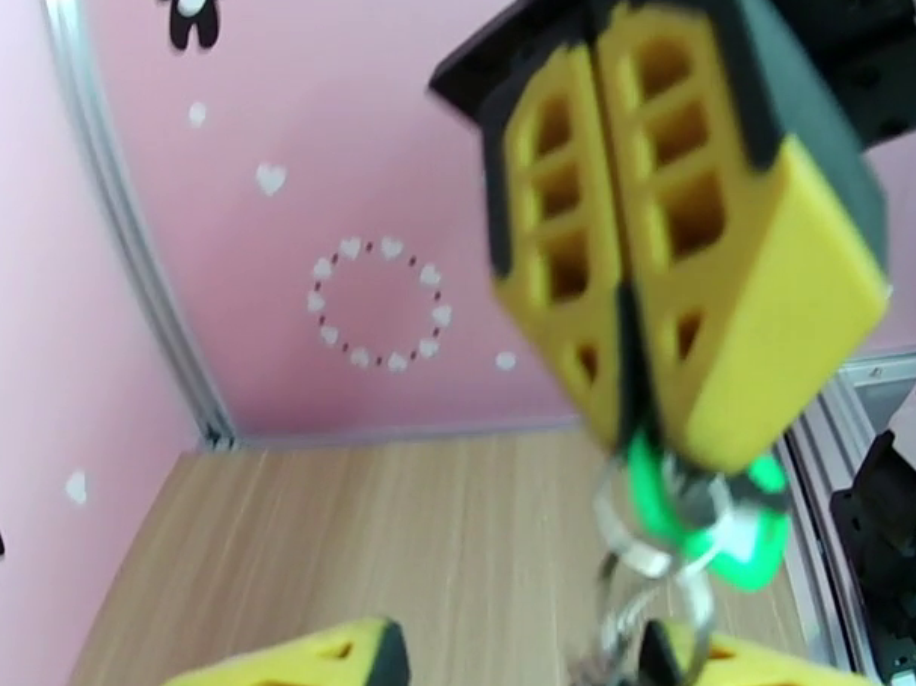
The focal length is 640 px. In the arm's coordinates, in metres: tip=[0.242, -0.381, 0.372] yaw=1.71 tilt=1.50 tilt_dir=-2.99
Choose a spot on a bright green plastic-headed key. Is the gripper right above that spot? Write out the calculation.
Bright green plastic-headed key: pixel (651, 499)
Going straight down, the gripper lands: below the image
Offset right in the image ≈ 0.019 m
Offset up in the image ≈ 0.000 m
Image right, in the arm's axes = (cos(yaw), sin(yaw)) = (cos(1.71), sin(1.71)) = (-0.139, 0.990)
Image up, in the arm's axes = (-sin(yaw), cos(yaw)) = (-0.990, -0.139)
Move = offset right × image right + offset up × image up = 0.019 × (-0.139, 0.990) + 0.000 × (-0.990, -0.139) = (-0.003, 0.019) m
Target = tip + move = (0.242, -0.381) + (-0.003, 0.019) = (0.239, -0.362) m
Length of the move = √((-0.003)² + 0.019²) = 0.019 m
Lined up (within 0.02 m)? 0.019 < 0.02, so yes
